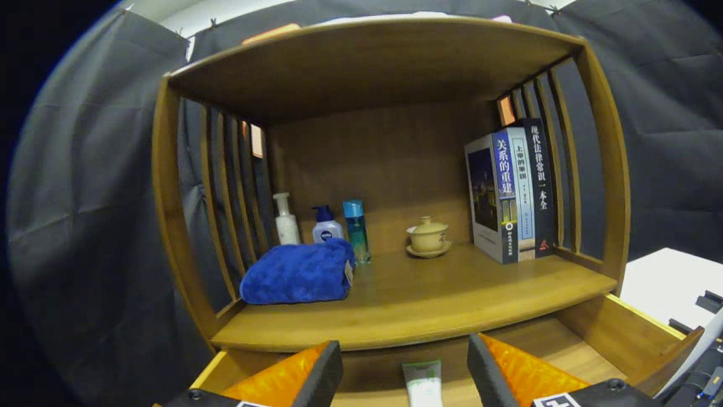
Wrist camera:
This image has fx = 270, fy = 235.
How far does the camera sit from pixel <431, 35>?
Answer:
29.5 centimeters
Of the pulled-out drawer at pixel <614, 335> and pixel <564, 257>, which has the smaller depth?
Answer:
the pulled-out drawer at pixel <614, 335>
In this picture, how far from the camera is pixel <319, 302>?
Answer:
38.5 centimeters
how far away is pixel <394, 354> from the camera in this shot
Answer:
37.7 centimeters
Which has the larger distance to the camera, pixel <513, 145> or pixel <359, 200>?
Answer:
pixel <359, 200>
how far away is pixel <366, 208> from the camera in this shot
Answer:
63.1 centimeters
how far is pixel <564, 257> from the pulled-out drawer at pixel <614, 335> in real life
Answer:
19.3 centimeters
